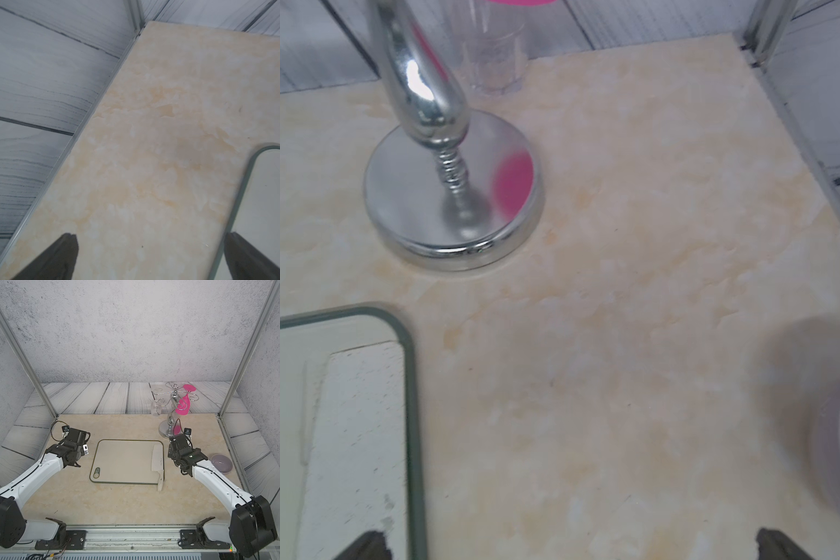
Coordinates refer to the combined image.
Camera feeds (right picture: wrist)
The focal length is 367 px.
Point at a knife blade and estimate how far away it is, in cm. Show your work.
Location: (353, 423)
Endpoints: (304, 489), (406, 488)
Span in pixels = sqrt((406 - 304)^2 + (489 - 488)^2) = 102 px
Actual span ≈ 6.2 cm
Depth = focal length * actual span / span in pixels = 367 * 6.2 / 102 = 22.3 cm
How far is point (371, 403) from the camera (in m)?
0.249
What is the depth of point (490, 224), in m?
0.285
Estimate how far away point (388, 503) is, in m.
0.228
